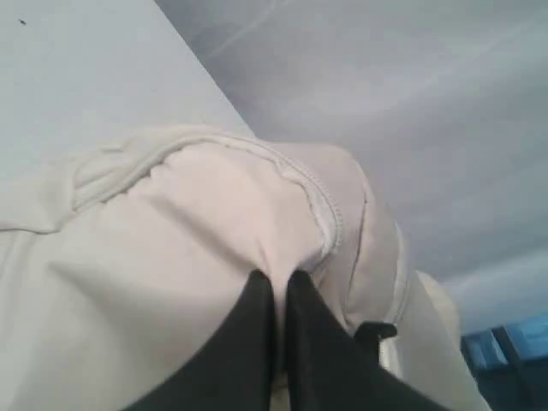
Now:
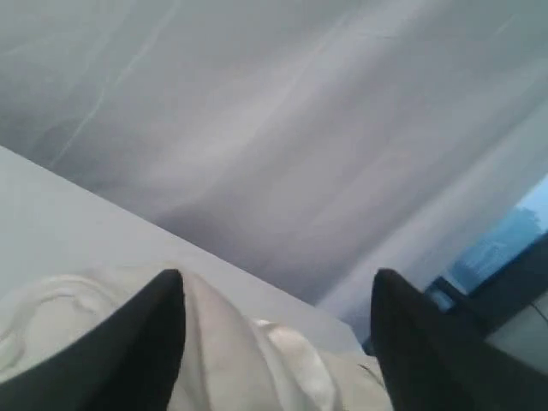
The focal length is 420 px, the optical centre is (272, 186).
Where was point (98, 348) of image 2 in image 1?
on the gripper
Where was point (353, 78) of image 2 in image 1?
[527, 96]
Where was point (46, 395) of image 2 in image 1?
on the gripper
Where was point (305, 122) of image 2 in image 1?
[453, 122]
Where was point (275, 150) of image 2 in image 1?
[408, 138]
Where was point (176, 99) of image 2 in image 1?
[339, 52]
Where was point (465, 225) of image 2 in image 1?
out of view
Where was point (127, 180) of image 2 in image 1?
[259, 112]
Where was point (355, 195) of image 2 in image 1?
[466, 215]
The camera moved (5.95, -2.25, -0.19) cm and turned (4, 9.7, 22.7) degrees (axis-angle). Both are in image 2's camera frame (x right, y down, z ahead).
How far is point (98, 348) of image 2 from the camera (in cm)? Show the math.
Match in image 1: it moves with the camera, so can't triangulate
Estimated depth ~ 7.8 cm
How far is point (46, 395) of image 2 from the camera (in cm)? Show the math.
Match in image 1: it moves with the camera, so can't triangulate
Estimated depth ~ 6.2 cm
